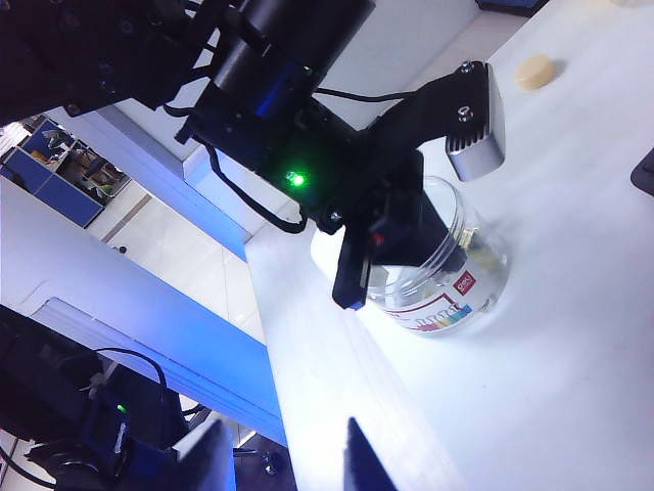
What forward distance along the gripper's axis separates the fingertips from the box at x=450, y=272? 17.8 cm.
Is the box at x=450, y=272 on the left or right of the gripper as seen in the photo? Right.
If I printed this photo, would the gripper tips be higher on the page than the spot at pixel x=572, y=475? Yes.
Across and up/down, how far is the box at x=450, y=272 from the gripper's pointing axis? 7.9 cm right, then 8.6 cm down.
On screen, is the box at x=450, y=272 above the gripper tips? Yes.
